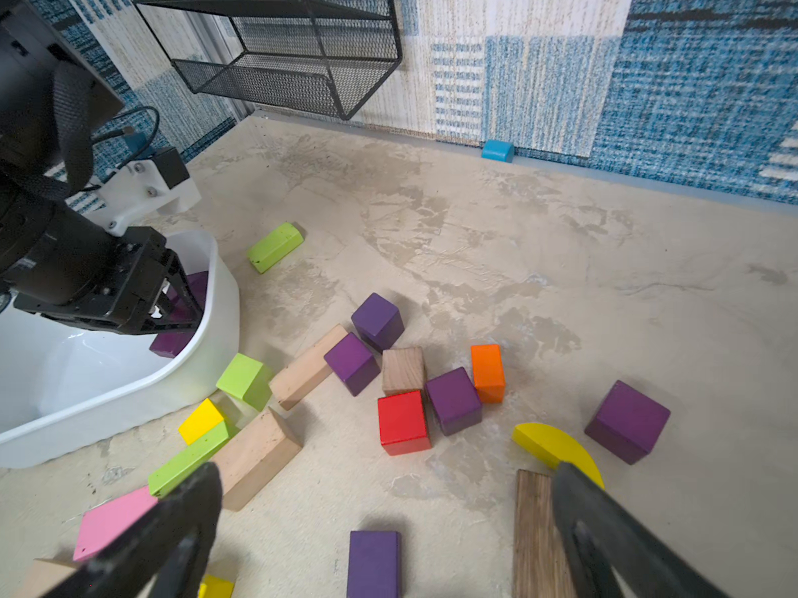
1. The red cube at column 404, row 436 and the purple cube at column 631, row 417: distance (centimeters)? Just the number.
13.4
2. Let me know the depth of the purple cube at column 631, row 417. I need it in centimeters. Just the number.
19.5
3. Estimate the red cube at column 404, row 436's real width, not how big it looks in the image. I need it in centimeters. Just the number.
3.1
